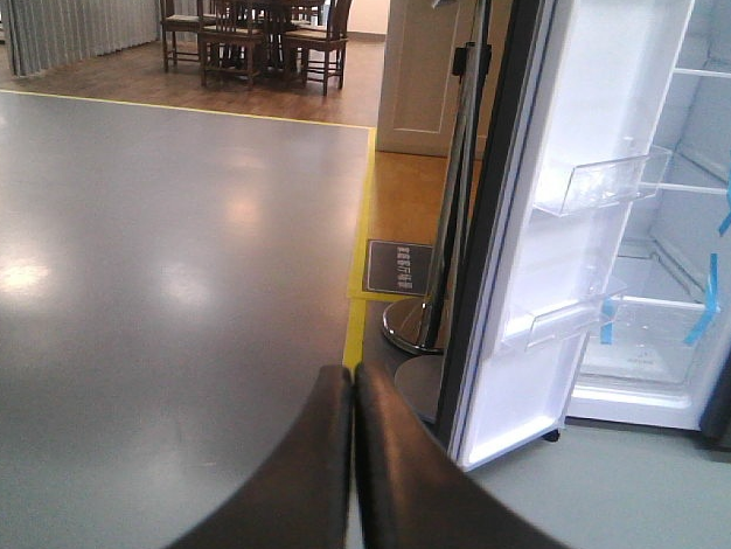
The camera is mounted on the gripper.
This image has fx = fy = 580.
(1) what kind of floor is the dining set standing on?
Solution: brown wood-look floor
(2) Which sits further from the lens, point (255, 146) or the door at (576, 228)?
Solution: Point (255, 146).
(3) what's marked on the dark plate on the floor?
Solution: white lettering
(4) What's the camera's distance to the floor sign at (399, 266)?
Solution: 7 ft.
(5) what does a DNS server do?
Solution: turns domain names into IP addresses
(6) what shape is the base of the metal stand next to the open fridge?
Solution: The stand's base is a flat round disc.
